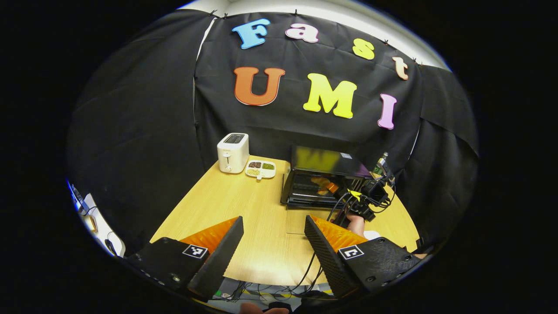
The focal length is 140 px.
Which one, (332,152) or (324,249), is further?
(332,152)

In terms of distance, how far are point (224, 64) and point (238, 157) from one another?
64.3 cm

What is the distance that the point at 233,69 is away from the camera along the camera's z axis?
2.009ft

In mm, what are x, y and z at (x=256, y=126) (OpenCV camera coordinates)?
(-128, -237, 790)

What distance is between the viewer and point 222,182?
55.0 cm

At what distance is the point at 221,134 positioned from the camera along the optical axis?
2.662 feet

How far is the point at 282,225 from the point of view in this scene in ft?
1.340

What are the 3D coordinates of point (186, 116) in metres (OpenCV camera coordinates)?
(-0.538, -0.298, 0.641)

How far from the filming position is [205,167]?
0.924 m

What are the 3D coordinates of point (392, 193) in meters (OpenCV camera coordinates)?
(0.655, 0.210, 0.581)

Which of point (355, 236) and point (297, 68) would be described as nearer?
point (355, 236)

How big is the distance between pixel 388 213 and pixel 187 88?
1.281 metres

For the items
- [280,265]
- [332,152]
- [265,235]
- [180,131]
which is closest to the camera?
[280,265]

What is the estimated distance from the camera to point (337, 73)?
62.0cm

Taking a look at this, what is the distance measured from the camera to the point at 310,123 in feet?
2.539

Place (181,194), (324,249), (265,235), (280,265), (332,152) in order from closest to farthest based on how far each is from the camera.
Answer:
(324,249) → (280,265) → (265,235) → (332,152) → (181,194)

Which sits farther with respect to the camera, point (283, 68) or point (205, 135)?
point (205, 135)

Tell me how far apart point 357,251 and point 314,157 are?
1.469 ft

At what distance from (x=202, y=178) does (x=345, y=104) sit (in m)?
0.896

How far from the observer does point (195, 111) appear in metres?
0.688

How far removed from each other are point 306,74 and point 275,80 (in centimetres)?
18.7

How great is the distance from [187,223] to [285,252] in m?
0.318

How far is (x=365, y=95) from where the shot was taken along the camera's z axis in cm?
66.6
